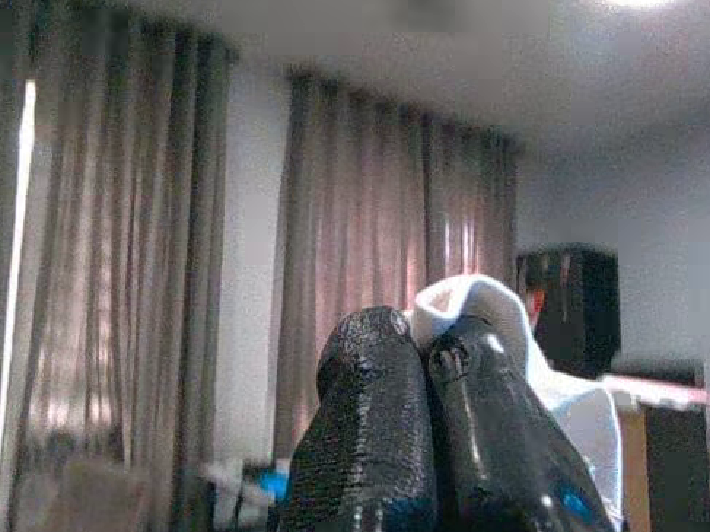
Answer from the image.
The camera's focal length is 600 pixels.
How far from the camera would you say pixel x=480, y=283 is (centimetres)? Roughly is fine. About 9 centimetres.
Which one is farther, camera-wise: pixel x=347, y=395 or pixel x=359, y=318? Pixel x=359, y=318.
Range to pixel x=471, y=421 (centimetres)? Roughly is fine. About 7 centimetres.
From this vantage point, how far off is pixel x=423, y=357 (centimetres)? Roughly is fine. About 8 centimetres.
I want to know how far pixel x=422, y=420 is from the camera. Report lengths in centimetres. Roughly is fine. About 7 centimetres.
